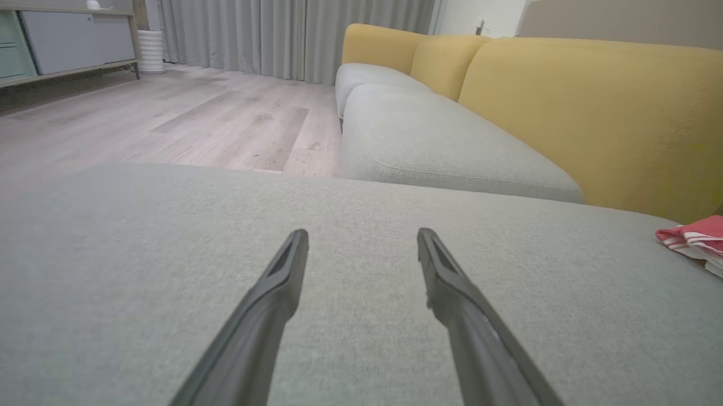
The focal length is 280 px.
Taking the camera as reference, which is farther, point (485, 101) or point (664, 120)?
point (485, 101)

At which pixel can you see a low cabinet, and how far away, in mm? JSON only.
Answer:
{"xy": [68, 40], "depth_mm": 1535}

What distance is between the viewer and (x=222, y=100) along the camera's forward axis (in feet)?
6.749

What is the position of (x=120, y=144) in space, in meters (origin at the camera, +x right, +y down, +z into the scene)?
(-1.097, -0.326, 1.214)

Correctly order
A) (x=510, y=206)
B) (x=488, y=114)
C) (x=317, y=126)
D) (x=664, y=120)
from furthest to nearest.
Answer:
(x=317, y=126) > (x=488, y=114) > (x=664, y=120) > (x=510, y=206)

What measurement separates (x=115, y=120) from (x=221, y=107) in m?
0.638

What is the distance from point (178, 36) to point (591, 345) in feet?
13.665

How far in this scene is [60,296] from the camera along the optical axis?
0.179 meters

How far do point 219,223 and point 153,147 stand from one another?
1.298 metres

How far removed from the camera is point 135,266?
208 mm

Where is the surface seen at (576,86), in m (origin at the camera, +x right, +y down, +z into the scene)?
(0.615, -0.369, 0.763)

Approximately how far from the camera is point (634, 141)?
0.599 metres

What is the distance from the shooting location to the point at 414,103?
3.246ft

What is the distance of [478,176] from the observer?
0.597 metres

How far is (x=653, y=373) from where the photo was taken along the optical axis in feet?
0.615

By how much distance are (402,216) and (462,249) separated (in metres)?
0.075

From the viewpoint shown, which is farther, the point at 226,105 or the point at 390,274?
the point at 226,105

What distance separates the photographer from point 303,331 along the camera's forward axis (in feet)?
0.596
